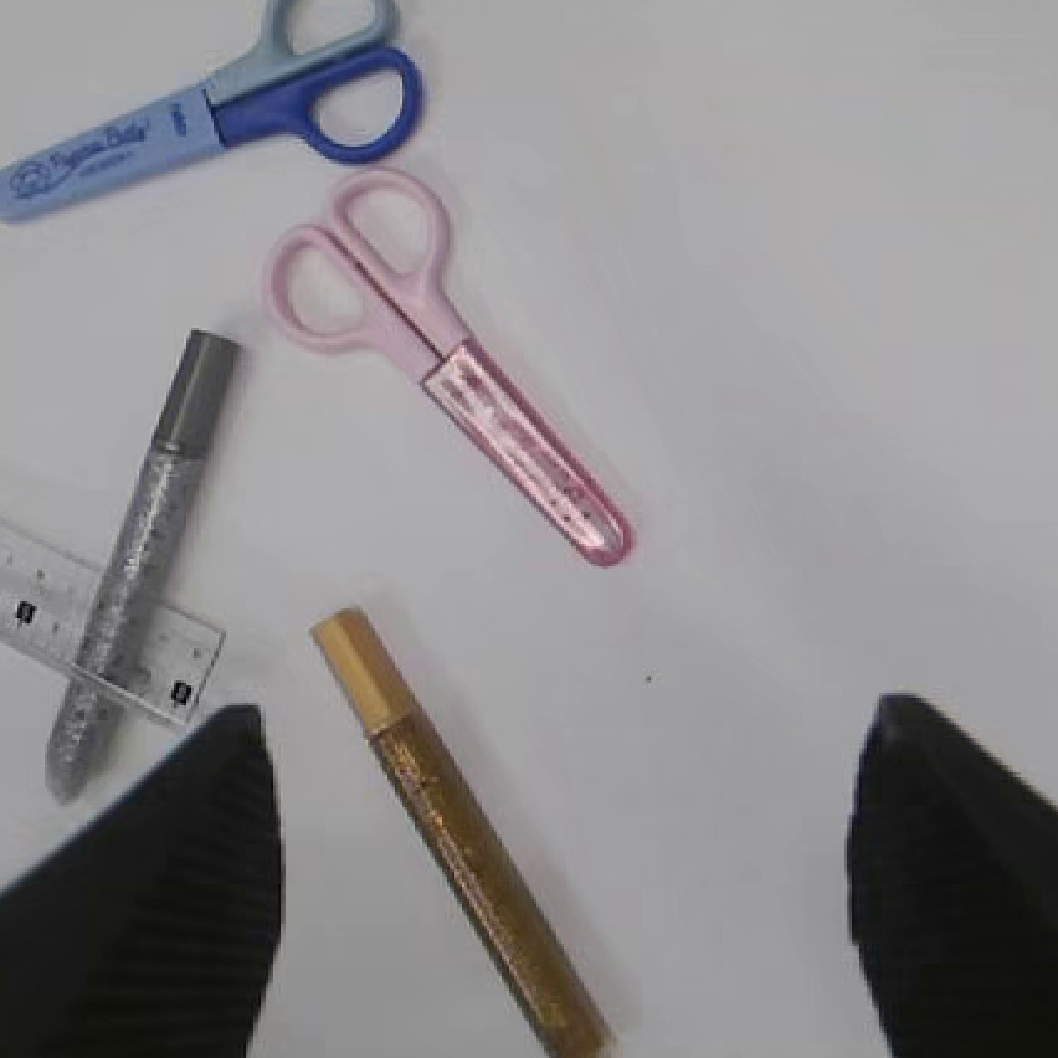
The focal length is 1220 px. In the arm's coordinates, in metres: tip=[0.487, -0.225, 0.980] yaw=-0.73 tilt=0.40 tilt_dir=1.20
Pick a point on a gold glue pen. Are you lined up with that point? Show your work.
Gold glue pen: at (468, 835)
Spot straight below the gripper: (657, 538)
Offset right in the picture ≈ -0.047 m
Offset up in the picture ≈ -0.075 m
Picture right, in the arm's axes = (cos(yaw), sin(yaw)) = (cos(-0.73), sin(-0.73)) = (0.745, -0.667)
Picture up, in the arm's axes = (-sin(yaw), cos(yaw)) = (0.667, 0.745)
Move = offset right × picture right + offset up × picture up = -0.047 × (0.745, -0.667) + (-0.075) × (0.667, 0.745) = (-0.085, -0.025) m
New position = tip + move = (0.487, -0.225) + (-0.085, -0.025) = (0.402, -0.250) m
Length of the move = √((-0.085)² + (-0.025)²) = 0.089 m
Lined up (within 0.02 m)? 0.089 ≥ 0.02, so no
